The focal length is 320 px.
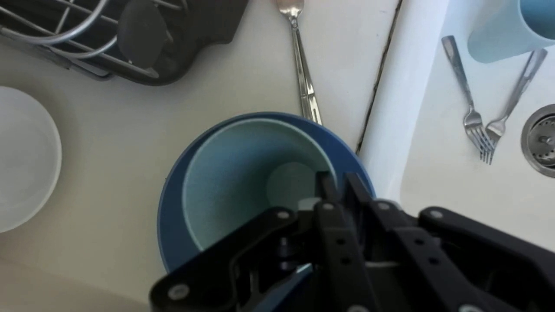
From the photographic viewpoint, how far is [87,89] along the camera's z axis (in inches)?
12.73

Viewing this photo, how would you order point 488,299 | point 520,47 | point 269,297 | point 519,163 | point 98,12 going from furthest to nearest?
point 519,163 > point 520,47 > point 98,12 > point 269,297 > point 488,299

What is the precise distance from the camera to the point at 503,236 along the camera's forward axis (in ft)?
0.354

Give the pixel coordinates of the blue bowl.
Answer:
(173,219)

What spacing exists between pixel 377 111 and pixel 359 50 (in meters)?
0.065

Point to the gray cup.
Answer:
(254, 181)

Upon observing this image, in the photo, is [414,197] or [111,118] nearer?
[111,118]

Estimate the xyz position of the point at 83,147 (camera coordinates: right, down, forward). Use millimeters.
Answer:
(-198, -10, 320)

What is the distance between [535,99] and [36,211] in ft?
2.142

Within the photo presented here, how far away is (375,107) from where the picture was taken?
299mm

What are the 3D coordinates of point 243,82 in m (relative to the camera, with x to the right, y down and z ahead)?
(-0.037, -0.076, 0.317)

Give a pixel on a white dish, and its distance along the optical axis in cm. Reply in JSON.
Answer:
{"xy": [26, 160], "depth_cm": 31.5}

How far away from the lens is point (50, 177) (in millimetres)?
305

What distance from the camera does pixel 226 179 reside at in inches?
8.57

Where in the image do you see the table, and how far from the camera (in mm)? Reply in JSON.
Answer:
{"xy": [108, 130], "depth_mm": 320}

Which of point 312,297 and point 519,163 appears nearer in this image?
point 312,297

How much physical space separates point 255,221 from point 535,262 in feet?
0.288

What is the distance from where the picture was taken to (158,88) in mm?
321

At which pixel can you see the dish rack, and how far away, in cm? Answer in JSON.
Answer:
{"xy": [143, 39], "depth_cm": 20.9}

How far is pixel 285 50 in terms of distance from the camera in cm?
31.7

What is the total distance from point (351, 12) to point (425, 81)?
0.099 metres

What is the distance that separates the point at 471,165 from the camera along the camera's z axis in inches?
18.61
